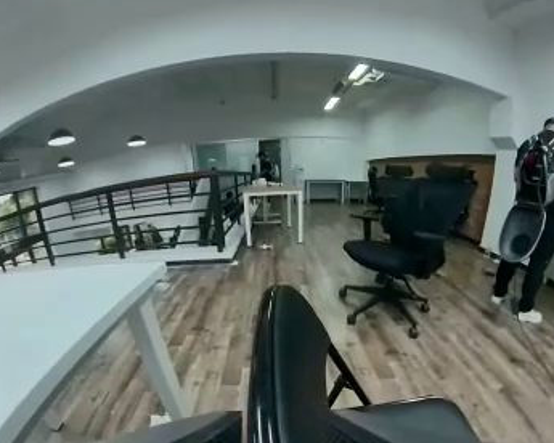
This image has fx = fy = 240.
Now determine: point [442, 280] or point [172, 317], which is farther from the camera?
That's point [442, 280].
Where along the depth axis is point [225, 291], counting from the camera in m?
2.01 m.
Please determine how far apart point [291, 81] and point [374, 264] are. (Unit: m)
Around 5.68 m, point to point.
